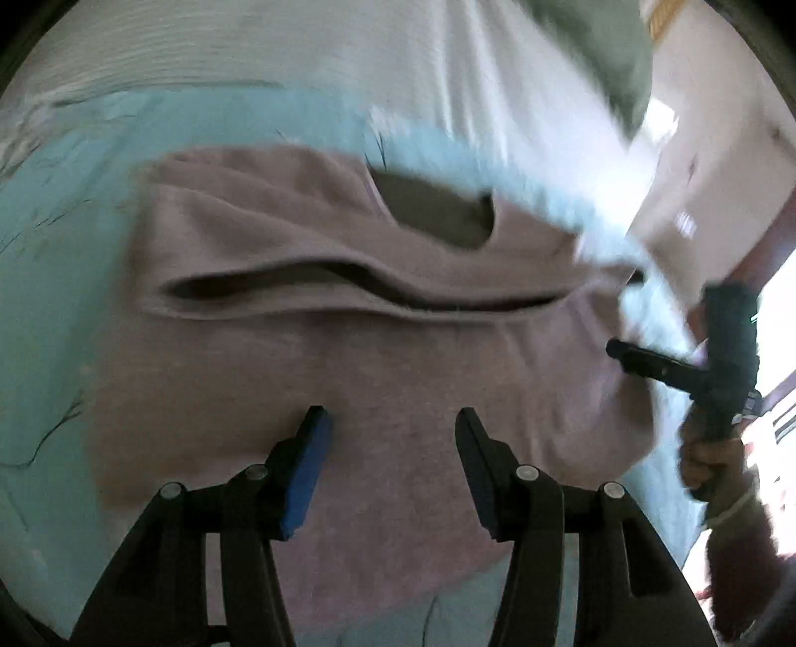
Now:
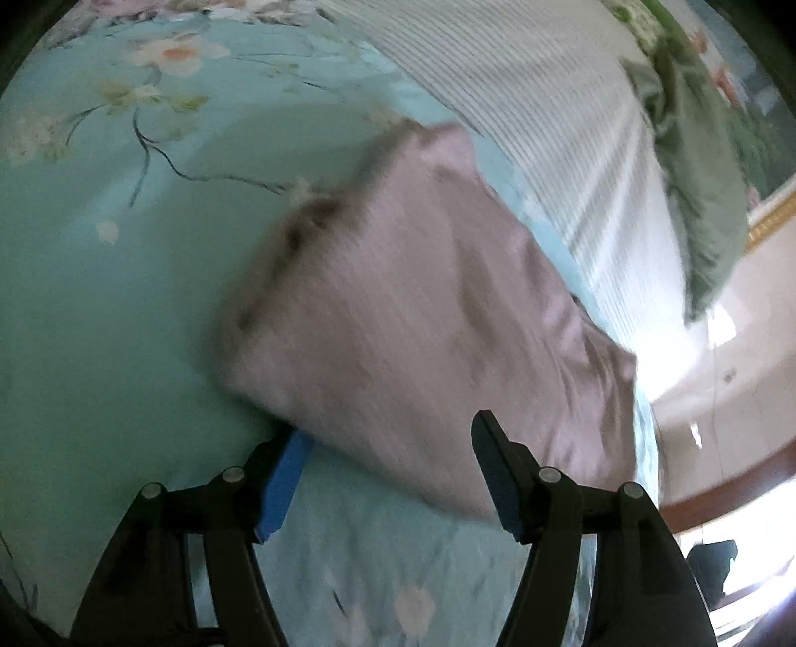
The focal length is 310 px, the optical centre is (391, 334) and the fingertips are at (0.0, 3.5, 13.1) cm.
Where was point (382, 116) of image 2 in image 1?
[137, 182]
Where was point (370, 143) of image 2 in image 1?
[128, 246]
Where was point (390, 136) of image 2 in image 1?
[145, 217]
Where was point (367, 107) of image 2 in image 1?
[119, 186]
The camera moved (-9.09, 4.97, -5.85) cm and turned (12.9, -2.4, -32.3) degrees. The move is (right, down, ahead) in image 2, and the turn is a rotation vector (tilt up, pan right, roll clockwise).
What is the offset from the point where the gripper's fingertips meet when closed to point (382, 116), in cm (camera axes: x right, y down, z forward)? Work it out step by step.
Match in image 1: (137, 182)
Lens distortion: too large to triangulate
Estimated depth ≈ 24.1 cm
Right of the camera ≈ -0.9 cm
Down from the camera ≈ -20.6 cm
From the fingertips = (right, down, depth) - fingertips = (-0.9, -20.6, 24.1) - (0.0, 3.5, 13.1) = (-0.9, -24.1, 11.0) cm
Would the fingertips close on that exact spot? no
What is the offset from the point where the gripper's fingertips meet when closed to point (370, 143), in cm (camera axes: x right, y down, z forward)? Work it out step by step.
Match in image 1: (128, 246)
Lens distortion: too large to triangulate
Estimated depth ≈ 21.4 cm
Right of the camera ≈ -1.7 cm
Down from the camera ≈ -15.3 cm
From the fingertips = (right, down, depth) - fingertips = (-1.7, -15.3, 21.4) - (0.0, 3.5, 13.1) = (-1.7, -18.8, 8.3) cm
Would the fingertips close on that exact spot? no
